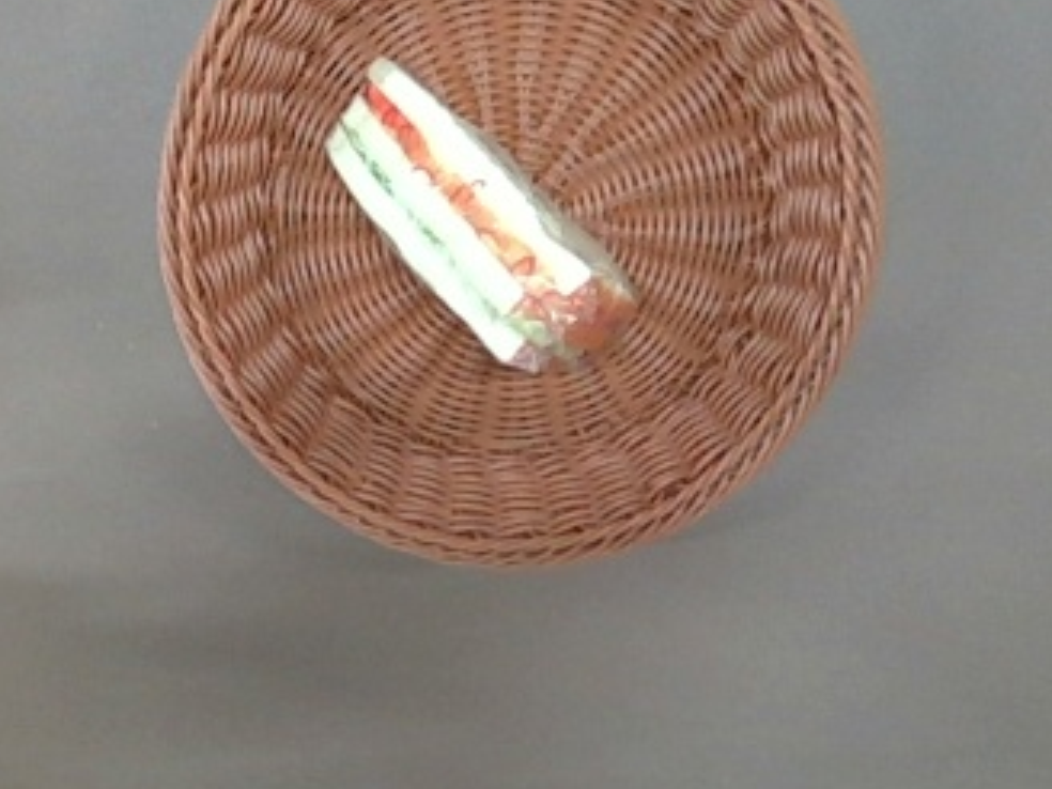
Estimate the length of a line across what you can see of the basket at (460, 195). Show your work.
Real span ~ 29.1 cm
Edge pixels: (161, 195), (880, 195)
Span in the image = 880 - 161 = 719 px
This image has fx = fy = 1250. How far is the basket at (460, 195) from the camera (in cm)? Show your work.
Distance from the camera = focal length * real span / span in the image = 1250 * 29.1 / 719 = 50.6 cm
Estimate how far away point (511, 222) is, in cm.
45.6
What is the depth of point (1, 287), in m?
0.588
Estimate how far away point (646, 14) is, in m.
0.517
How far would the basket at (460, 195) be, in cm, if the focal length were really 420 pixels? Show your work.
Distance from the camera = focal length * real span / span in the image = 420 * 29.1 / 719 = 17.0 cm
